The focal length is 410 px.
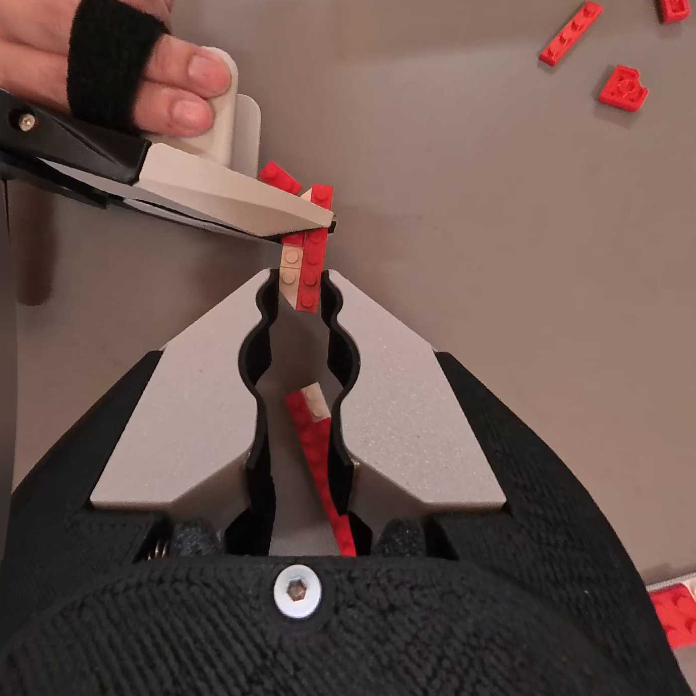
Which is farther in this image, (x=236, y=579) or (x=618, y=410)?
(x=618, y=410)

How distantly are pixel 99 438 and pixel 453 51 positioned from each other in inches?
8.79

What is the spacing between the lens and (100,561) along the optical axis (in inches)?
2.21

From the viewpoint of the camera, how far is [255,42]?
203mm

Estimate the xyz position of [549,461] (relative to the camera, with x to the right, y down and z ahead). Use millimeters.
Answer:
(34, 19, 77)

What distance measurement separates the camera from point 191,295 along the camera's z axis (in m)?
0.198

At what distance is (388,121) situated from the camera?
193mm

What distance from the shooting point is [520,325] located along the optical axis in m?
0.182

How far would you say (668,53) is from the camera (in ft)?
0.598

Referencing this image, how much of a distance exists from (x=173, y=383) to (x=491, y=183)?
16.7 centimetres

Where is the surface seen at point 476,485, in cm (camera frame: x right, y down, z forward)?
(2.0, 2.2, 7.2)

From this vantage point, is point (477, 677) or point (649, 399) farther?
point (649, 399)

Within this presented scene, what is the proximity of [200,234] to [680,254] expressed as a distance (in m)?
0.212

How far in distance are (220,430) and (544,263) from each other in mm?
160

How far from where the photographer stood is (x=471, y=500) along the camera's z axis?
0.070 meters

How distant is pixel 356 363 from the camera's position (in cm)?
9.4

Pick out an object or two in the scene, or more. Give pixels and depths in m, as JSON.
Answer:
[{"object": "grey table", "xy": [472, 192], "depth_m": 0.187}]

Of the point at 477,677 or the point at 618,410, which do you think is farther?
the point at 618,410
